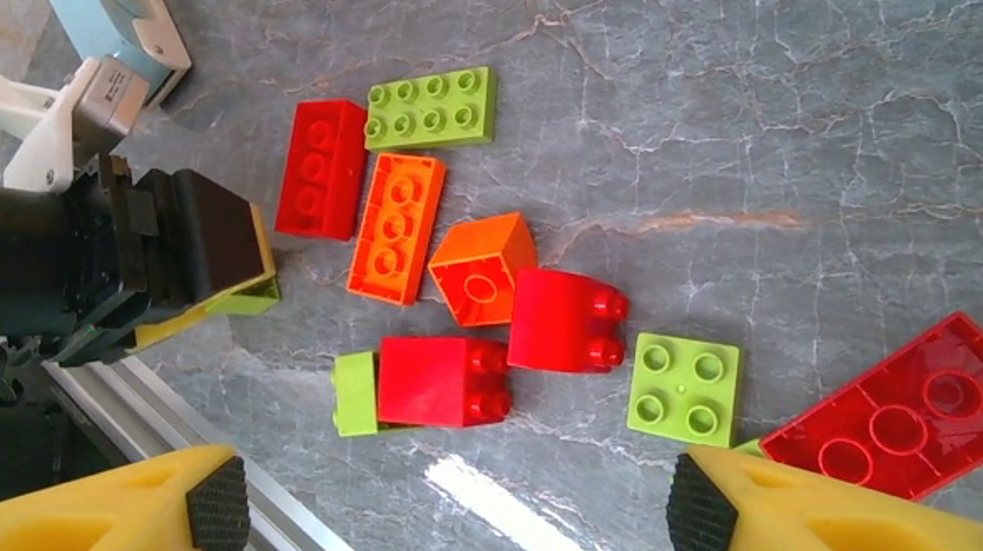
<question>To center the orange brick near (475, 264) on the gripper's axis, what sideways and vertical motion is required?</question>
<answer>Move the gripper 0.7 centimeters right and 4.4 centimeters down.</answer>
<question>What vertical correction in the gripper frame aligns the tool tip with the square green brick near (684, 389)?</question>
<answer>Shift 6.1 centimeters down.</answer>
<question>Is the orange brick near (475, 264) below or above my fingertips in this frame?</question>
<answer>In the frame, the orange brick near (475, 264) is above the fingertips.</answer>
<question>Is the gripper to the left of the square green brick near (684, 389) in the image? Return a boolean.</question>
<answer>true</answer>
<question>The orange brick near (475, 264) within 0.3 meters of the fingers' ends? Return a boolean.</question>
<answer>true</answer>
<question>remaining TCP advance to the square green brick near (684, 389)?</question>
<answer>Estimated 9.2 centimeters.</answer>
